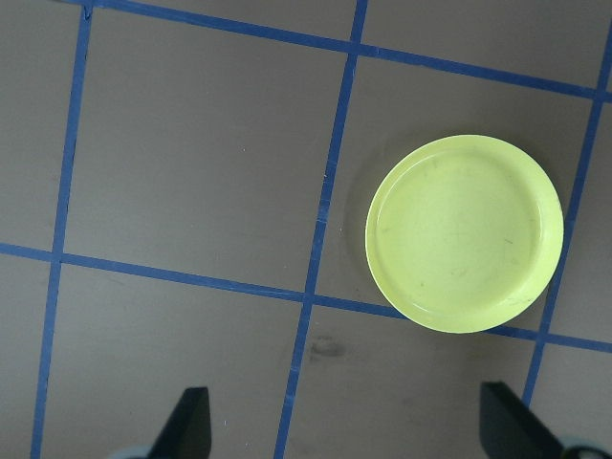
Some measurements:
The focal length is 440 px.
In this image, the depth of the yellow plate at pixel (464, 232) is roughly 0.42m.
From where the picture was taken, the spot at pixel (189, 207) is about 0.41m away.
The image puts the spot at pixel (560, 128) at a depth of 0.41m.
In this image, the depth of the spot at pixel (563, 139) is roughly 0.41m.
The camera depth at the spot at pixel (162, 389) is 0.44m.
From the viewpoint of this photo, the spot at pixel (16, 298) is 0.42m away.
